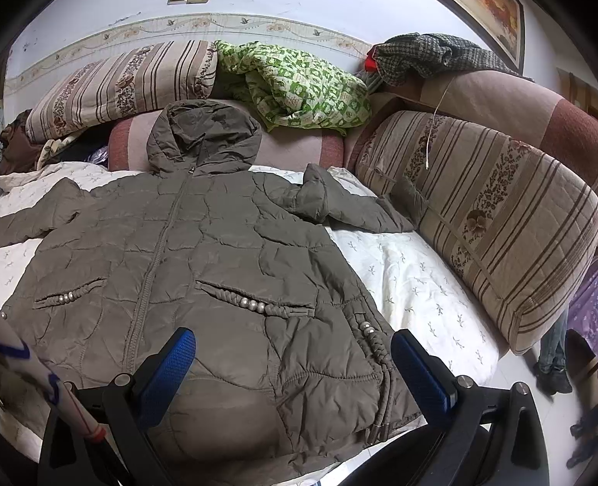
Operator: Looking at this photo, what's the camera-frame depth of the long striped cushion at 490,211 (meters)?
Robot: Seen from the camera, the long striped cushion at 490,211 lies at a depth of 0.359 m.
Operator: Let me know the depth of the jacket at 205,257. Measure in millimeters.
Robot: In camera coordinates, the jacket at 205,257 has a depth of 303 mm.
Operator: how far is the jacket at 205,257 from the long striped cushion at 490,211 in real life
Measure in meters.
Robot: The long striped cushion at 490,211 and the jacket at 205,257 sit about 0.525 m from each other.
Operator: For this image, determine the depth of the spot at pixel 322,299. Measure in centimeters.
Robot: The estimated depth of the spot at pixel 322,299 from the camera is 28.1 cm.
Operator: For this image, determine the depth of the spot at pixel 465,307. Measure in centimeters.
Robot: The distance from the camera to the spot at pixel 465,307 is 35.5 cm.
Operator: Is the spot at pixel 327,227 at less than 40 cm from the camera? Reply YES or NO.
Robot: NO
